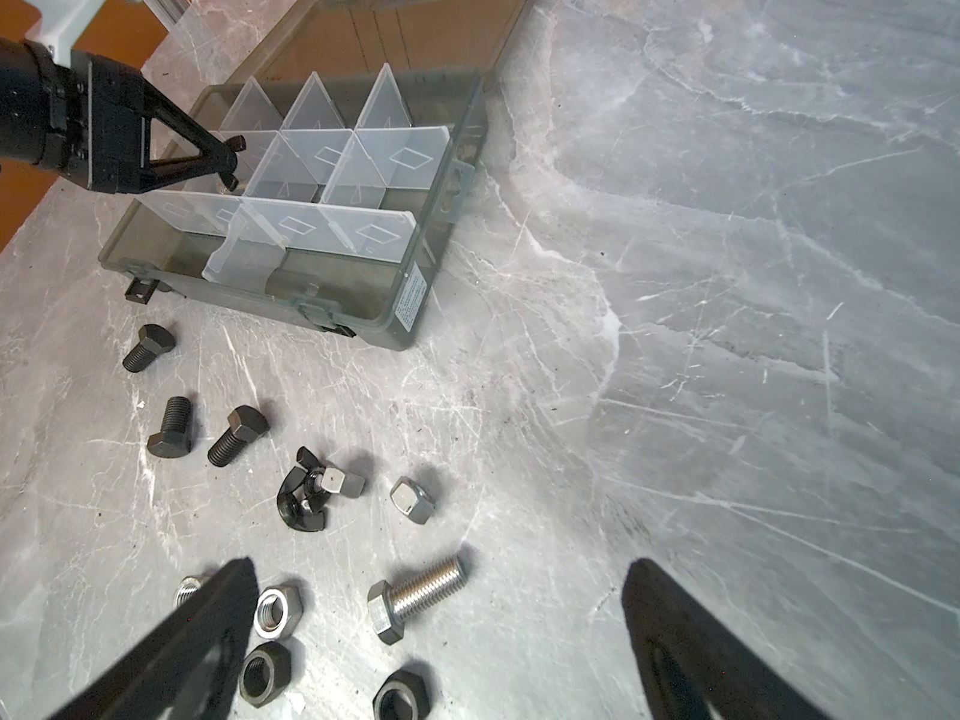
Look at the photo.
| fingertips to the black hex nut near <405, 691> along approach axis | 4.1 centimetres |
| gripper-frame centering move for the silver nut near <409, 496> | 1.3 centimetres to the left, then 7.5 centimetres down |
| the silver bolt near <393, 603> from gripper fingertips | 13.1 centimetres |
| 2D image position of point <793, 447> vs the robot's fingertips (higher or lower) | higher |
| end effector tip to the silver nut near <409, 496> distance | 12.4 centimetres |
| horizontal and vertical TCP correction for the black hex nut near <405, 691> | 1.4 centimetres to the left, then 13.5 centimetres down |
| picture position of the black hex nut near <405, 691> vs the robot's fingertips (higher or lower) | lower |
